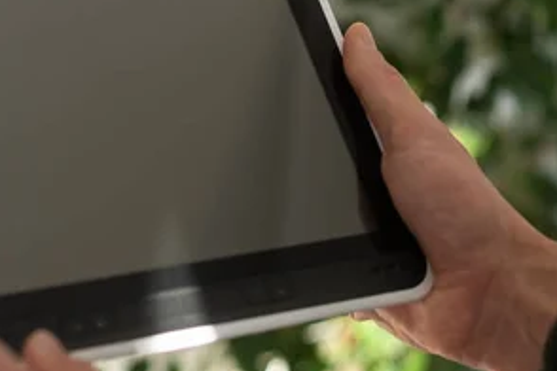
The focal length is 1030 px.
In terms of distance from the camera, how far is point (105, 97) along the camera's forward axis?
2.02 feet

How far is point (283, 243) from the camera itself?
63cm

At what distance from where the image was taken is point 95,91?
2.02 feet

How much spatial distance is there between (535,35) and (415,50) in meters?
0.15

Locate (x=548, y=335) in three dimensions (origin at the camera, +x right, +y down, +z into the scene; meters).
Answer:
(0.18, 0.10, 0.70)

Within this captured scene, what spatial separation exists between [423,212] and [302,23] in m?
0.15

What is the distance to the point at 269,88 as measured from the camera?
671 mm

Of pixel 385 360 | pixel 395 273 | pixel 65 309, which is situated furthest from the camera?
pixel 385 360

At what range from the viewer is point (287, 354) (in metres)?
1.15

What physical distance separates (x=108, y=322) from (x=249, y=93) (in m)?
0.18

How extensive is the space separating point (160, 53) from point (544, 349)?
316 millimetres

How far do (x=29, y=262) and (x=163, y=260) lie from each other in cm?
8

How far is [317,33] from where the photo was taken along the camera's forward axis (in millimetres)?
696

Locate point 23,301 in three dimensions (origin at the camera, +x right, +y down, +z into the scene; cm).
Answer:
(-14, 6, 54)

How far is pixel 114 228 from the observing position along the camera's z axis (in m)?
0.59

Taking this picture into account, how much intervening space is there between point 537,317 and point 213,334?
11.5 inches

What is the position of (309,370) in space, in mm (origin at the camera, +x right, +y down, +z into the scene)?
(32, 198, 1138)

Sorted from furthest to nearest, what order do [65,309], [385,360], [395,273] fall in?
[385,360] → [395,273] → [65,309]

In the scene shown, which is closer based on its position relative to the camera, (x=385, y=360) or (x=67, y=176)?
(x=67, y=176)

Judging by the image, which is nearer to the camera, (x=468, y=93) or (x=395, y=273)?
(x=395, y=273)

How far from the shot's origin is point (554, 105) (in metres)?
1.24

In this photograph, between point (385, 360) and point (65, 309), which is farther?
point (385, 360)

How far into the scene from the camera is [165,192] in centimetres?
61
